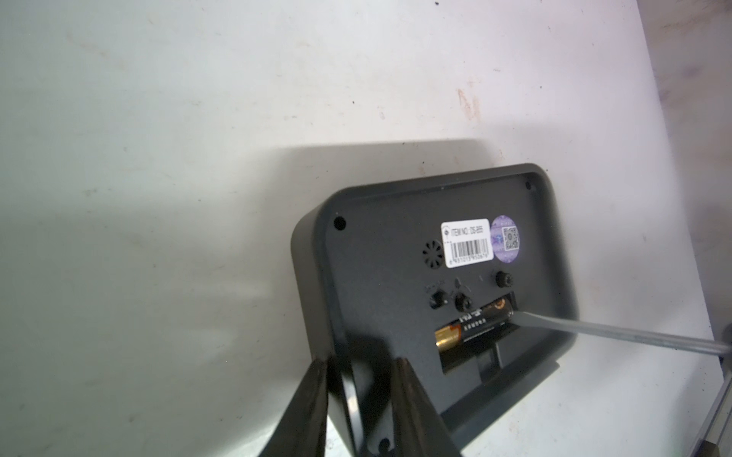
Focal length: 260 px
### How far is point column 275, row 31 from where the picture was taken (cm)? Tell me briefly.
It's about 12.4 cm away.

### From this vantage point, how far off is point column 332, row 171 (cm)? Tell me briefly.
Close to 12.9 cm.

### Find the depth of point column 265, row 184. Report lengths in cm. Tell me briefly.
It's roughly 11.4 cm from the lens.

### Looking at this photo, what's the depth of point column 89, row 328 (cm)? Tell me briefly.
That's 8.5 cm.

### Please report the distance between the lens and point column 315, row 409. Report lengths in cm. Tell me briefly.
7.3 cm or so.

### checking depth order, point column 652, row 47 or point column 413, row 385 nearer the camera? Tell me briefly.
The nearer one is point column 413, row 385.

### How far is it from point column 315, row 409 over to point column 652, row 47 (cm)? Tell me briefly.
Approximately 74.7 cm.

